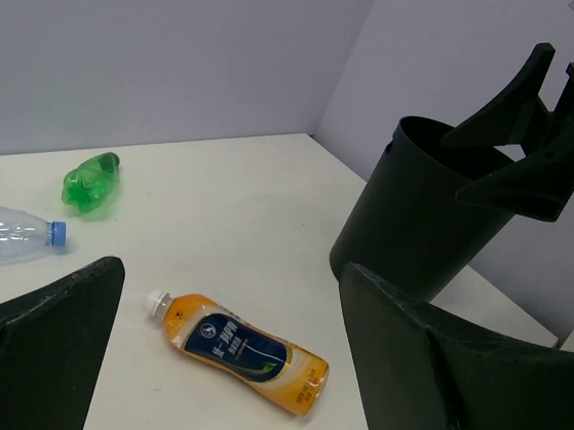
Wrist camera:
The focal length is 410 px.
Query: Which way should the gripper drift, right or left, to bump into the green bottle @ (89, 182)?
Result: left
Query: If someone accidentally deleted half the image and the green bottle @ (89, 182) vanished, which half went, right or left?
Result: left
